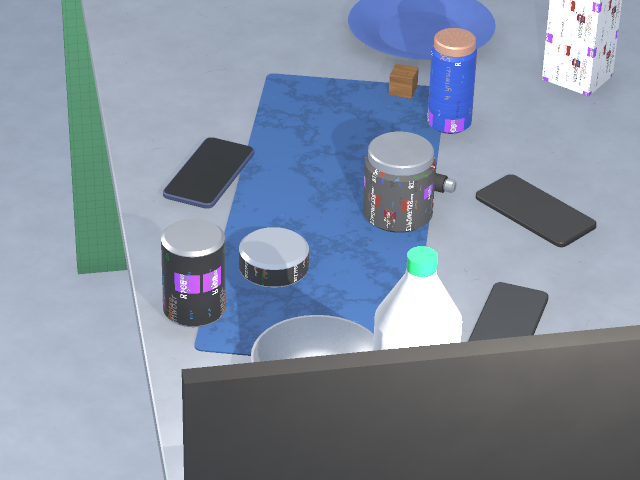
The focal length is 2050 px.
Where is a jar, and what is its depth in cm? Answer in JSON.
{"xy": [399, 182], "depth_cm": 252.2}
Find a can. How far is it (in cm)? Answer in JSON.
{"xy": [273, 257], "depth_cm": 246.6}
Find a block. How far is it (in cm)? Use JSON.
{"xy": [403, 81], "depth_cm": 281.8}
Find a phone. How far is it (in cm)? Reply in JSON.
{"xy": [536, 210], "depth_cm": 260.9}
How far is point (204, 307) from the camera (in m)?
2.391
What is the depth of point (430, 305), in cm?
201.9
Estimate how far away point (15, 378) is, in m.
3.593
